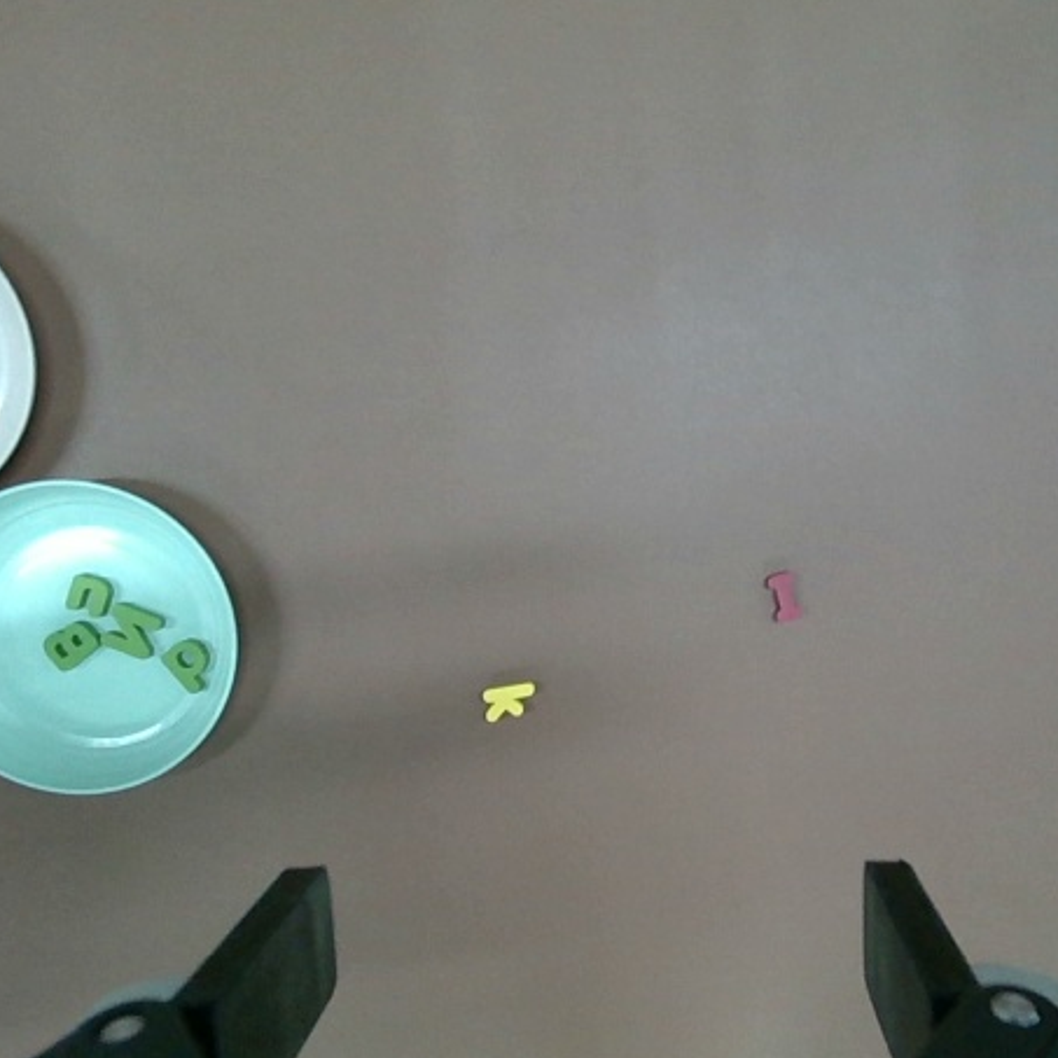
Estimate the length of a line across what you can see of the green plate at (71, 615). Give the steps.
Actual size ≈ 19.8 cm
Opposite edges: (72, 482), (72, 792)
Apparent size = 792 − 482 = 310 px
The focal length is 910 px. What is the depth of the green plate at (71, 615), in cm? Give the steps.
Distance from the camera = focal length × actual size ÷ apparent size = 910 × 19.8 ÷ 310 = 58.1 cm
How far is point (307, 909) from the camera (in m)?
0.138
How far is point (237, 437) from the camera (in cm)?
57.3
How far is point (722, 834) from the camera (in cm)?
62.3
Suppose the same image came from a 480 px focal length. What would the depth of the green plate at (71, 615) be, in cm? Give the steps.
Distance from the camera = focal length × actual size ÷ apparent size = 480 × 19.8 ÷ 310 = 30.7 cm
